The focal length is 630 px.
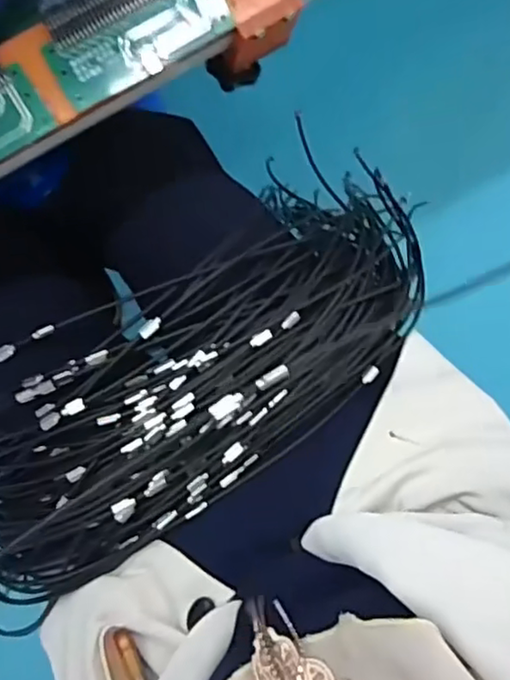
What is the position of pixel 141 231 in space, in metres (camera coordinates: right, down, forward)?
(-0.098, -0.092, 0.530)

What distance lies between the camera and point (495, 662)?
0.680ft

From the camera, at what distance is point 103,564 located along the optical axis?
17.72 inches

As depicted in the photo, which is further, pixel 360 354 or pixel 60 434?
pixel 360 354

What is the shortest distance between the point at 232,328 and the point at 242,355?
0.069 feet

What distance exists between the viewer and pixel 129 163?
51.3 centimetres

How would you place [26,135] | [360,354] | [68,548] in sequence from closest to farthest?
[26,135] → [68,548] → [360,354]

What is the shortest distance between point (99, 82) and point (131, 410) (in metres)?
0.21

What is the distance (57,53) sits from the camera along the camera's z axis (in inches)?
12.77

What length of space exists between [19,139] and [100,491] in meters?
0.24

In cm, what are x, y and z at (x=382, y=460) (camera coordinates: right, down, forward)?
(8.4, 8.1, 43.6)

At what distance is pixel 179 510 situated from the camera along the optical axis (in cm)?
43.7

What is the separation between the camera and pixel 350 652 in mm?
235

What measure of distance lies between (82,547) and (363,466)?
207 mm

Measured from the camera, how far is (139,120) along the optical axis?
1.650ft

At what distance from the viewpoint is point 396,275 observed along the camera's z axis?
1.762ft

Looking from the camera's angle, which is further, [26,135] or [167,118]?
[167,118]

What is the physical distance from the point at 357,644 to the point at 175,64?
0.29 metres

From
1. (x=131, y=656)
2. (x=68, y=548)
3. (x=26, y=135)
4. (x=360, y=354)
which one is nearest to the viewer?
(x=26, y=135)

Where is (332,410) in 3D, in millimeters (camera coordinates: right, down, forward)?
(55, 51, 474)

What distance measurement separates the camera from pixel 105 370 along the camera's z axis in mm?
439

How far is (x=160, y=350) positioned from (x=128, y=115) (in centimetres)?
19.5

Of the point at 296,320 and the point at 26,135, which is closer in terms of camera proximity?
the point at 26,135
